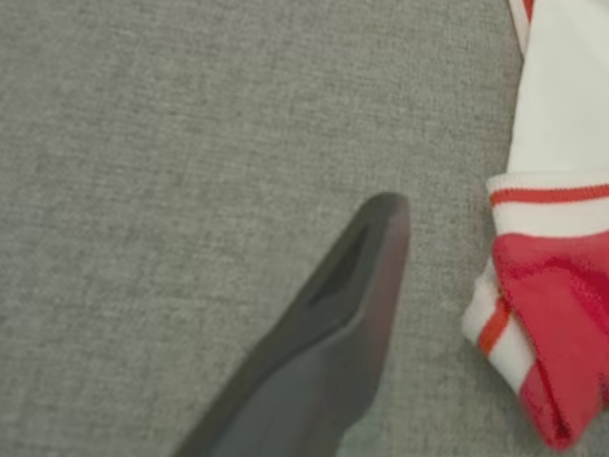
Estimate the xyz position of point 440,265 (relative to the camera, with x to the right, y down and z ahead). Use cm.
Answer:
(2.9, 0.8, 14.7)

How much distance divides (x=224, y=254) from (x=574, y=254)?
0.071m

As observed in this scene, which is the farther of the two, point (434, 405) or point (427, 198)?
point (427, 198)

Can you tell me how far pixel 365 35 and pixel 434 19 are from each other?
0.88 inches

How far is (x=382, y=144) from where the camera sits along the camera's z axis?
165 mm

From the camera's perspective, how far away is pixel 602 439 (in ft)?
0.415

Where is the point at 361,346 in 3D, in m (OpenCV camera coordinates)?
(0.007, 0.014, 0.084)

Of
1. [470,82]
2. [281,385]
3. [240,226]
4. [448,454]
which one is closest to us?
[281,385]

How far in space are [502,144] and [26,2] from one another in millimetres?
120

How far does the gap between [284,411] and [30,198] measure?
0.098m

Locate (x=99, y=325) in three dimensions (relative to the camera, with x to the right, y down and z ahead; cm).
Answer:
(-3.5, 1.7, 14.1)

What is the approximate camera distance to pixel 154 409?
13.3 cm

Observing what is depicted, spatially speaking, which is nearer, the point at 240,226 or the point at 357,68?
the point at 240,226

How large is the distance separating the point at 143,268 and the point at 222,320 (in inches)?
0.74

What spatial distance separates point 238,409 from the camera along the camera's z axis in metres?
0.075

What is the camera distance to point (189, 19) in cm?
18.6

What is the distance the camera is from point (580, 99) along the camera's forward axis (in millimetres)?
167

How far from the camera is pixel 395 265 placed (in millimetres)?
96

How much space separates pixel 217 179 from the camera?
0.159 metres

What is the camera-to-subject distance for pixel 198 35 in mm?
182

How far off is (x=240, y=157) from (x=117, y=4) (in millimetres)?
57

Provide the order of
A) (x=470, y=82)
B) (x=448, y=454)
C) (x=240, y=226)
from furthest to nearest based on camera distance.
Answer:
1. (x=470, y=82)
2. (x=240, y=226)
3. (x=448, y=454)

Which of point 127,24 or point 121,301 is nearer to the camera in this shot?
point 121,301
